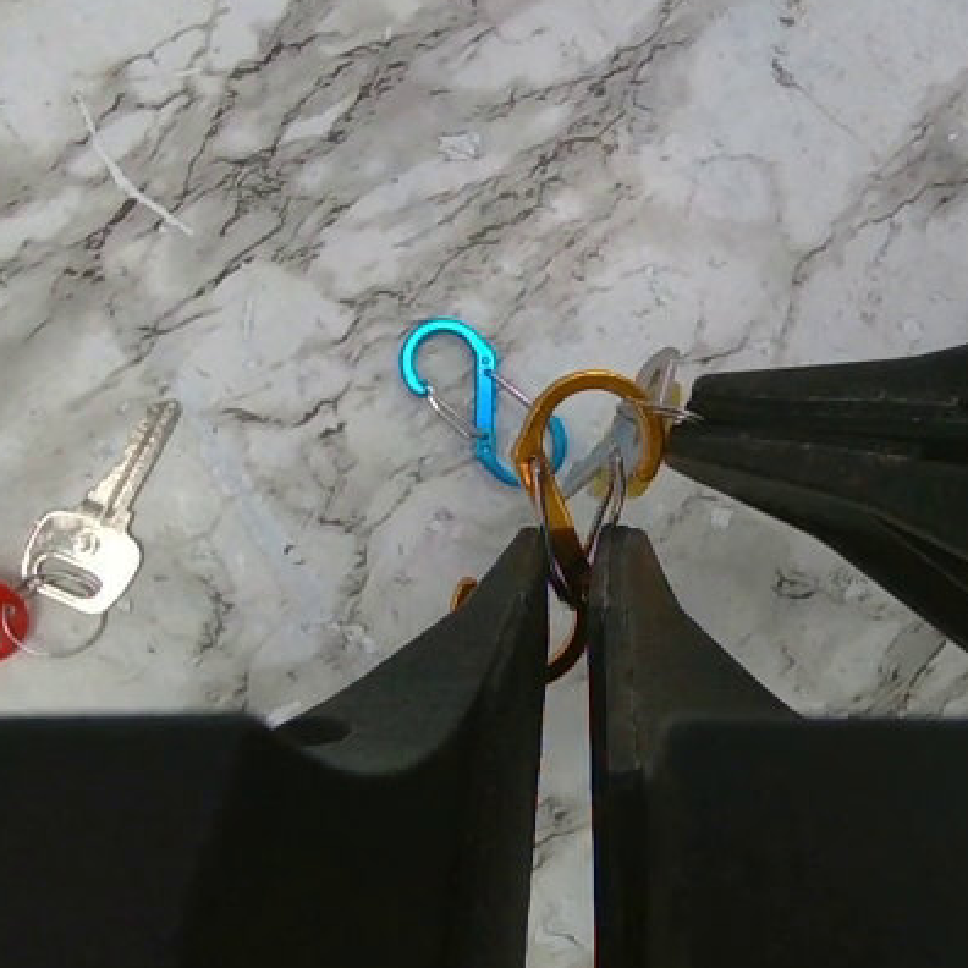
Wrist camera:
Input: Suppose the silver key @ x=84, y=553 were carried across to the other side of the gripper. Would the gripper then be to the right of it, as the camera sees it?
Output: No
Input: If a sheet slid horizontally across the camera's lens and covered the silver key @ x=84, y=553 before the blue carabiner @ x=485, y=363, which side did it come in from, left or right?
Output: Left
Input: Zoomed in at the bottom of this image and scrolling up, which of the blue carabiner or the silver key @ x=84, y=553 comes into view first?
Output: The silver key
